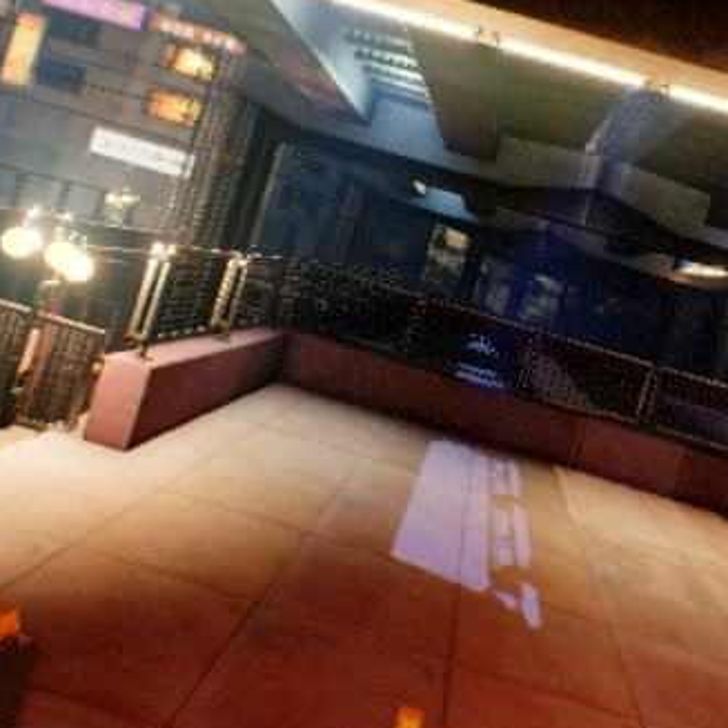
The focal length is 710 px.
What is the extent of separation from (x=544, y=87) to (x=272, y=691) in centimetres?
2020

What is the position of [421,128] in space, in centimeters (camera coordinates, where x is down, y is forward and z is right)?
(-992, 2861, 245)

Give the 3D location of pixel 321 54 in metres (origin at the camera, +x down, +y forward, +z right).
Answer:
(-9.20, 20.35, -1.23)

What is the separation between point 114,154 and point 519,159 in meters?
26.4

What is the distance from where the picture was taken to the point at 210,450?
9.00 meters

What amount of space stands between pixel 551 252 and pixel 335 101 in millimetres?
32892

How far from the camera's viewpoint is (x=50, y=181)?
162 feet

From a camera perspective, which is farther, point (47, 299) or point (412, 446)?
point (412, 446)

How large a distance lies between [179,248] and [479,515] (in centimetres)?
478

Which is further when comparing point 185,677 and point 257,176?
point 257,176

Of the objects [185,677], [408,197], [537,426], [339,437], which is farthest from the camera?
[408,197]

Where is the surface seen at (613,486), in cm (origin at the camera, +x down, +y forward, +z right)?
(208, 1235, 438)

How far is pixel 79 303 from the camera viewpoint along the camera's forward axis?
25.6 m

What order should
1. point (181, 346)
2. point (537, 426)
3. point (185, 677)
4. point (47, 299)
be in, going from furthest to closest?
1. point (537, 426)
2. point (181, 346)
3. point (47, 299)
4. point (185, 677)

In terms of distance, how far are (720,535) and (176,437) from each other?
819cm

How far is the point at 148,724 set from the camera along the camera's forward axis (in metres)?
4.47

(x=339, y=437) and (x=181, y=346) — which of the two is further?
(x=339, y=437)

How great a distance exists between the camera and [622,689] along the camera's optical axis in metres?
5.92

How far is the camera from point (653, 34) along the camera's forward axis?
8.05 m

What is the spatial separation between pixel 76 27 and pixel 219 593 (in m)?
47.2

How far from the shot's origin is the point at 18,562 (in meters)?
5.76

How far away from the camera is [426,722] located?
4.99m

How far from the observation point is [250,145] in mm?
30632
